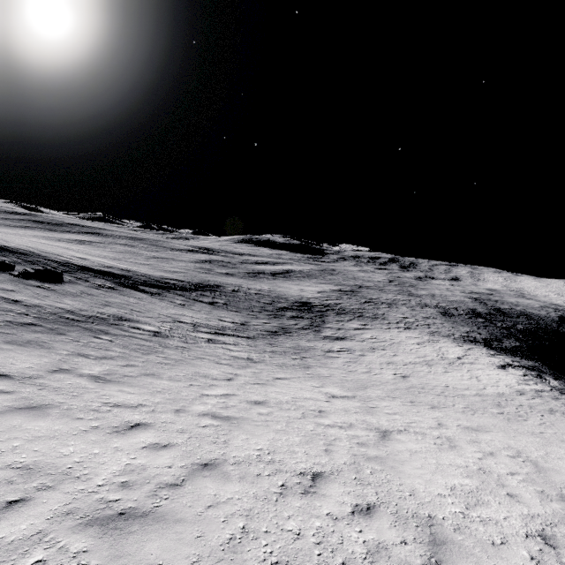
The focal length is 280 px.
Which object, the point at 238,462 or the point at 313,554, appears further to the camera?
the point at 238,462

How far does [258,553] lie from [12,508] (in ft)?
10.6

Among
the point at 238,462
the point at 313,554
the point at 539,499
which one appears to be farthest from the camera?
the point at 539,499

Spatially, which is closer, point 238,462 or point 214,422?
point 238,462

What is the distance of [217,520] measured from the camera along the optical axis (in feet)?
13.6

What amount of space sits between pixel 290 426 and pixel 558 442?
31.9 feet

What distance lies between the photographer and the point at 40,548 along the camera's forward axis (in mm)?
3193

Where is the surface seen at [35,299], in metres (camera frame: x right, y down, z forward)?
(-13.85, 0.97, 15.85)

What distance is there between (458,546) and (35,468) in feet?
22.5

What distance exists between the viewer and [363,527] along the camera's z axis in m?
4.60

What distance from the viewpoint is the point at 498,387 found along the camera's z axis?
16.9 metres

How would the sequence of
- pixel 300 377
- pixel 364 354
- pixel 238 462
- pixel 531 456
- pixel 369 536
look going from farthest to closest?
pixel 364 354 > pixel 300 377 > pixel 531 456 > pixel 238 462 > pixel 369 536

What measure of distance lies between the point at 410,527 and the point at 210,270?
5293 centimetres

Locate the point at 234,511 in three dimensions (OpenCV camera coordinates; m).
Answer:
(-0.75, 3.56, 4.39)

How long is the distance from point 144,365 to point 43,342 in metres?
3.58

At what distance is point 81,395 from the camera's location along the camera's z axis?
7293 mm

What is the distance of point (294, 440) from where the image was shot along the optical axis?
24.0ft

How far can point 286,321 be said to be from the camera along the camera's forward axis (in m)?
29.8

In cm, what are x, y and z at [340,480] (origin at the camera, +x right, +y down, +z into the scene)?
(120, 410, 585)

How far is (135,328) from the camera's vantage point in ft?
54.1

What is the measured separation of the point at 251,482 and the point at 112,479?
2.31 m

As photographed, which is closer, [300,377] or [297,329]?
[300,377]

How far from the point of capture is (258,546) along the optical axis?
3832 millimetres
